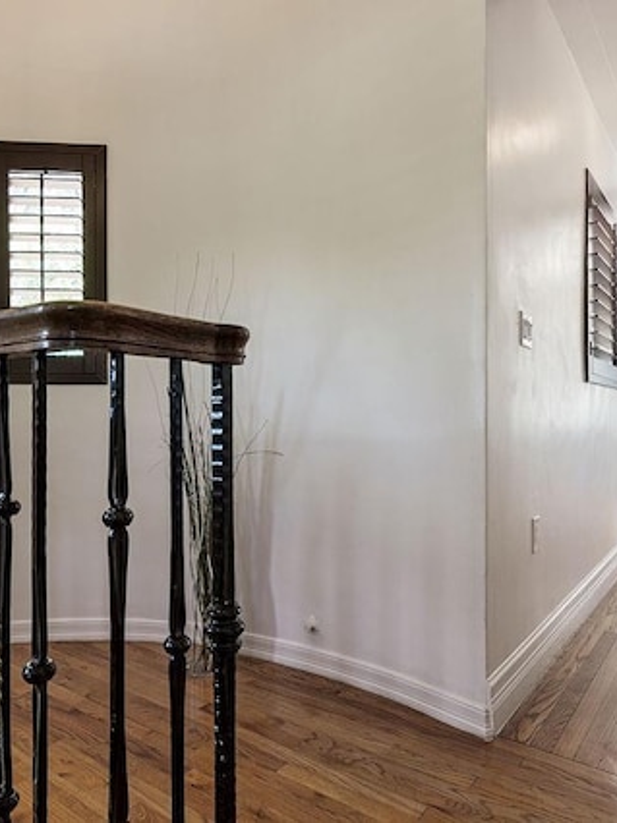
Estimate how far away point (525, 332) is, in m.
2.148
